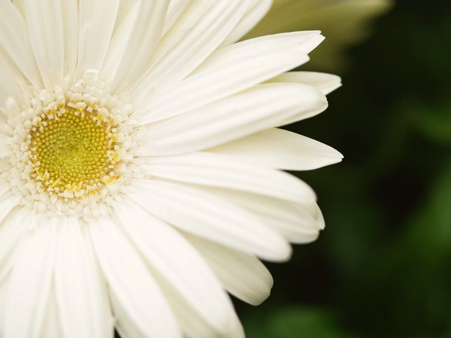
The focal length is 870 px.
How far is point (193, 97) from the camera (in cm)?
12.7
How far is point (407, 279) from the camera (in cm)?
15.4
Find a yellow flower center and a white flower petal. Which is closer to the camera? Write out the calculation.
Yellow flower center: pixel (73, 150), depth ≈ 14.8 cm
White flower petal: pixel (233, 118), depth ≈ 12.3 cm
Compare the depths: 12.3 < 14.8
Answer: white flower petal
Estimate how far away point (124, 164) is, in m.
0.142
